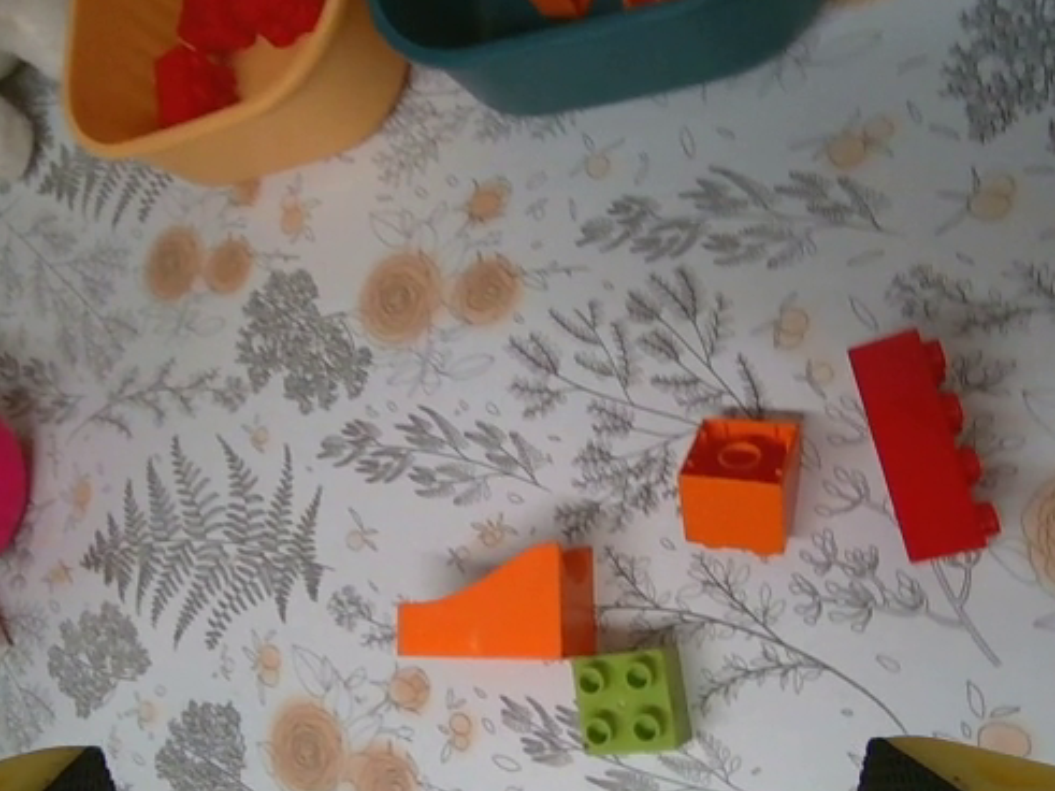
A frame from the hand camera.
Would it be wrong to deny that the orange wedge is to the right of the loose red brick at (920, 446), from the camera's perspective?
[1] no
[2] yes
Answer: [1]
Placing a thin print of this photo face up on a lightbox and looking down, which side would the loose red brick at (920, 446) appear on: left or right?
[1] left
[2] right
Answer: [2]
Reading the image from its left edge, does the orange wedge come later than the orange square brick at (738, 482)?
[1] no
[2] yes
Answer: [1]
